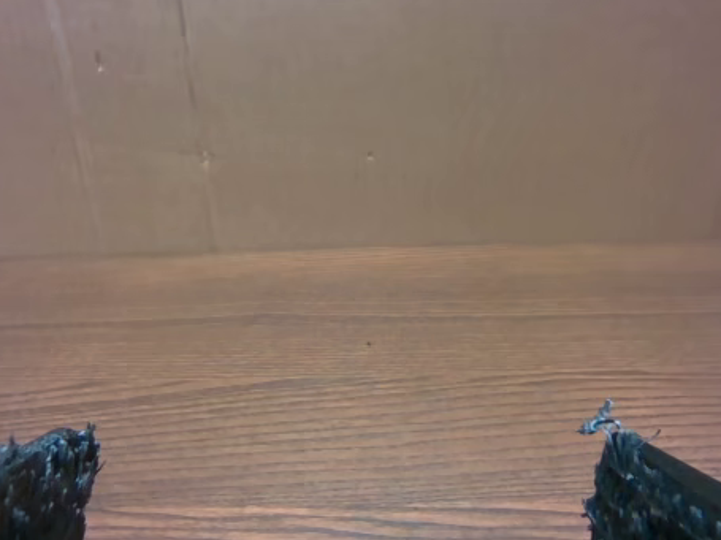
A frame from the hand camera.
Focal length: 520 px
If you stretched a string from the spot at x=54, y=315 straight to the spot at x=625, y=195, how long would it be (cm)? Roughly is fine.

The spot at x=625, y=195 lies at a distance from the spot at x=54, y=315 of about 64 cm.

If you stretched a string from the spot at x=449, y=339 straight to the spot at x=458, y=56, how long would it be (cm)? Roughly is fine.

The spot at x=458, y=56 lies at a distance from the spot at x=449, y=339 of about 31 cm.

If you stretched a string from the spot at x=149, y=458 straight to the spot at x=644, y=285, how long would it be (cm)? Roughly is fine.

The spot at x=644, y=285 lies at a distance from the spot at x=149, y=458 of about 48 cm.

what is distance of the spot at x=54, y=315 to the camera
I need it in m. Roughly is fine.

The estimated depth of the spot at x=54, y=315 from the camera is 0.51 m.

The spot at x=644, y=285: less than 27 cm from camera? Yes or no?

no

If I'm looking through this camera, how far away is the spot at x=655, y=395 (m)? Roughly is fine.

From the lens, the spot at x=655, y=395 is about 0.38 m away.

